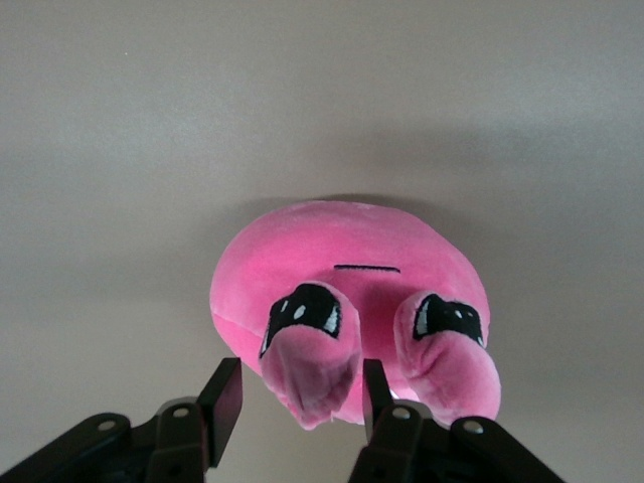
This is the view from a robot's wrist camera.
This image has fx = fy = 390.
Compute the norm of the vector from pixel (411, 187) to the pink toy located at (342, 262). No need to be exact.
15 cm
Report the point-to-point distance between pixel (240, 175) and pixel (44, 271). No need to be exact.
19 cm
How far is the pink toy located at (342, 262) from where the picture was taken? No need to be exact.
20 cm
